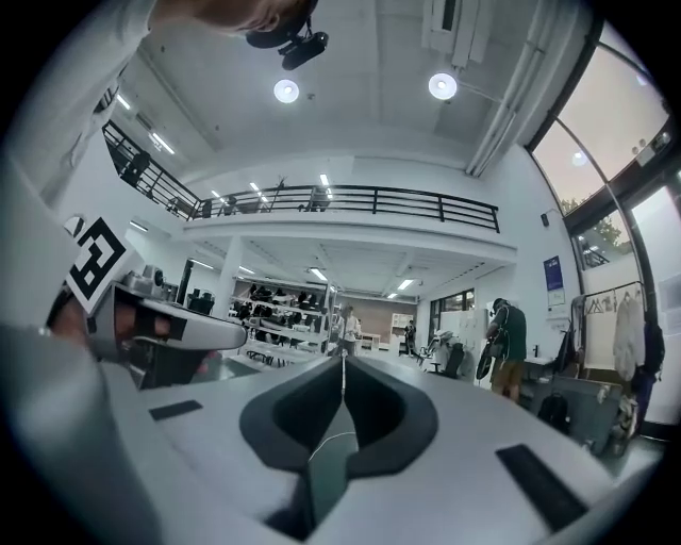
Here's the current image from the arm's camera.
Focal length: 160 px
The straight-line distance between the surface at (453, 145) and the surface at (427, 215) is 2.46 metres.
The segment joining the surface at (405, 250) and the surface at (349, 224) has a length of 1.05 metres.
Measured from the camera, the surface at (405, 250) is 2.61 metres away.
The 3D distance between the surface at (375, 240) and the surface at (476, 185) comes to 3.03 metres.
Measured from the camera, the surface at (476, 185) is 2.82 metres away.
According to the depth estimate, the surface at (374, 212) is 2.78 metres from the camera.
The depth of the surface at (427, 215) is 2.68 metres.
